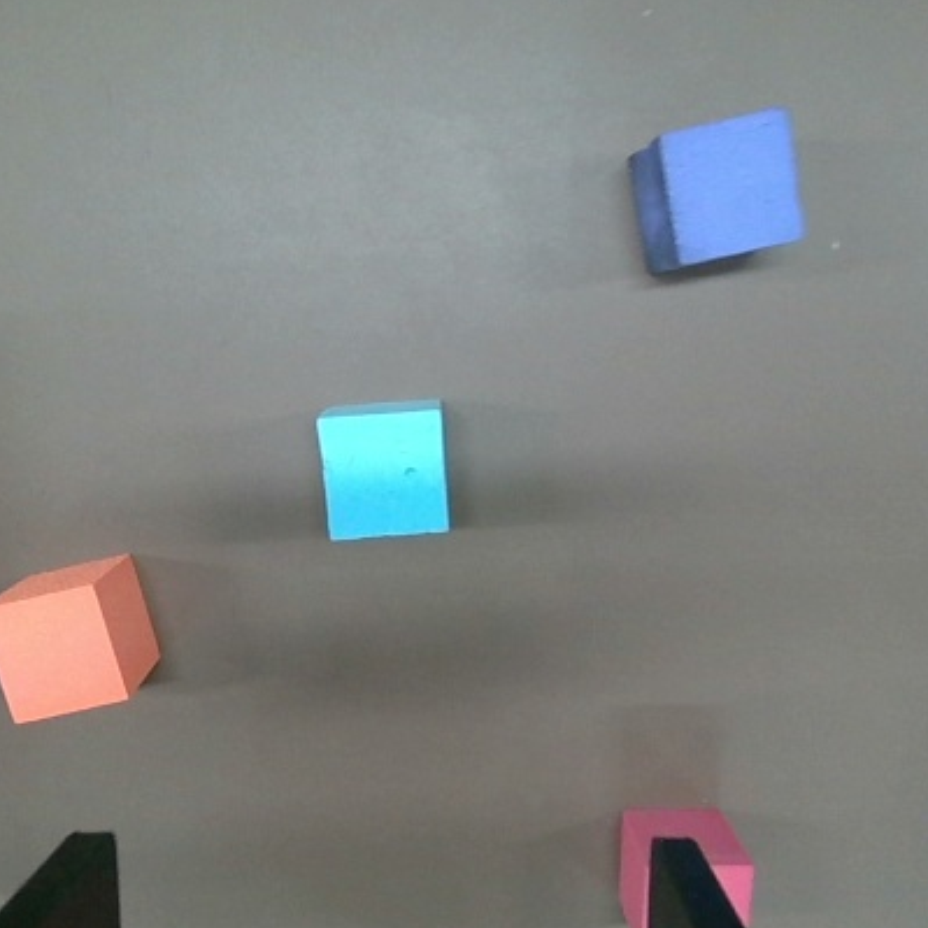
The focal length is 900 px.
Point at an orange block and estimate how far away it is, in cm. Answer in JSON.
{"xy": [73, 645], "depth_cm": 44.1}
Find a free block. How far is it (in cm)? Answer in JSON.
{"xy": [719, 182], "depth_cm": 40.2}
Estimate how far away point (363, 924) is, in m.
0.547
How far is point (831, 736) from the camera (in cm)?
53.0
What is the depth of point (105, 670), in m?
0.446
